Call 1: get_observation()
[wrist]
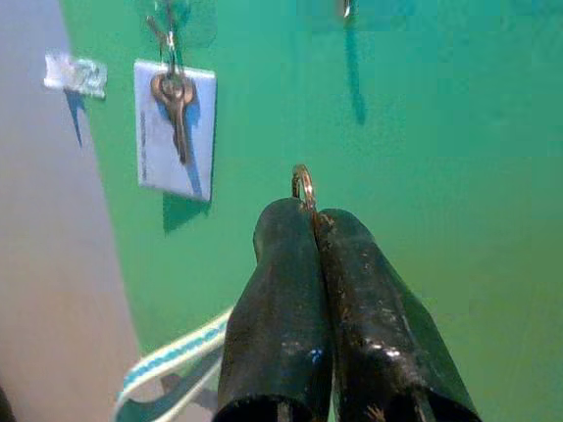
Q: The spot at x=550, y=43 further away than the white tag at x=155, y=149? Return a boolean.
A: False
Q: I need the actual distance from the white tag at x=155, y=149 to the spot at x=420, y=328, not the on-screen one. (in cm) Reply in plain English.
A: Around 22.0 cm.
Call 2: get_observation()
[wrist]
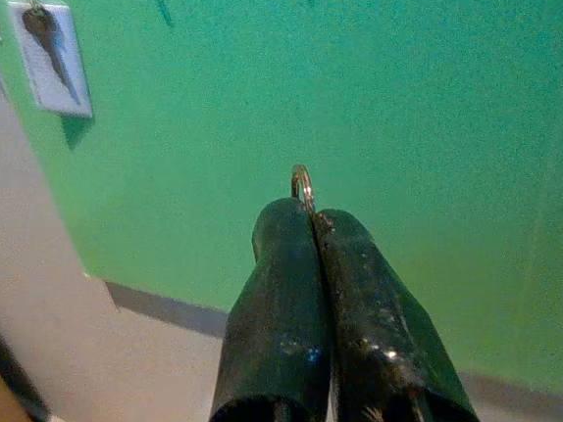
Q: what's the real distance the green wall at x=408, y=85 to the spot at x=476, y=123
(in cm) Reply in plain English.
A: Close to 3.8 cm.
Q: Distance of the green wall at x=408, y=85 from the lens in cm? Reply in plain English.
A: That's 19.8 cm.
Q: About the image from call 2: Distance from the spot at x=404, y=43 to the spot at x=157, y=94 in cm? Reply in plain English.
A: I get 16.3 cm.
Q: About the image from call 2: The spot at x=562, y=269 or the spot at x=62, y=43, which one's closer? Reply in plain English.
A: I'd say the spot at x=562, y=269.
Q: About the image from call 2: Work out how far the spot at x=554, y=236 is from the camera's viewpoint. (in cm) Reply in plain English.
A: Roughly 20.5 cm from the viewpoint.
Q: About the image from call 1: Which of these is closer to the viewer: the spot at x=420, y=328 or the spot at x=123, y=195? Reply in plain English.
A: The spot at x=420, y=328.
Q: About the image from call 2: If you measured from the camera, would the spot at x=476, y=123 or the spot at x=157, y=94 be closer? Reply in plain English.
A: the spot at x=476, y=123
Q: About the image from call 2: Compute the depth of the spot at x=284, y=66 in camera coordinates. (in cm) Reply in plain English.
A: It's roughly 22.0 cm from the lens.
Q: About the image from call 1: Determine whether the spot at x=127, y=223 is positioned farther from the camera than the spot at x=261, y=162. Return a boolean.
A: True
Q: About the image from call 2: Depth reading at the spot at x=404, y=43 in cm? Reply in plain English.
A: It's about 19.0 cm away.
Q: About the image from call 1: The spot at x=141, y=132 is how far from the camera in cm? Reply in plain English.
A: Looks like 24.6 cm.
